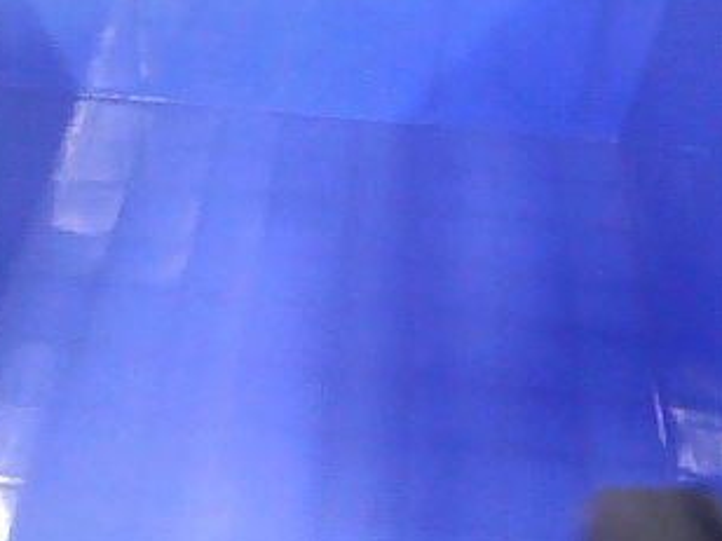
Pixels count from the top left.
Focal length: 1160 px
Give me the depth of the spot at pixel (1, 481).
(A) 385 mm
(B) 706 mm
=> (A) 385 mm
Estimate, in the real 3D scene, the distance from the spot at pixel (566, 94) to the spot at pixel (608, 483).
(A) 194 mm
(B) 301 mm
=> (A) 194 mm
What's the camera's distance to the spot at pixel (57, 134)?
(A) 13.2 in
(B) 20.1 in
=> (B) 20.1 in
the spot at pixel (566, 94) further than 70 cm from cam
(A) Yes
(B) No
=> (B) No
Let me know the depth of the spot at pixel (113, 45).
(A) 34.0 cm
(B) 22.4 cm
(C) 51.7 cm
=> (C) 51.7 cm
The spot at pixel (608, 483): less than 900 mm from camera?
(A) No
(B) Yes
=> (B) Yes
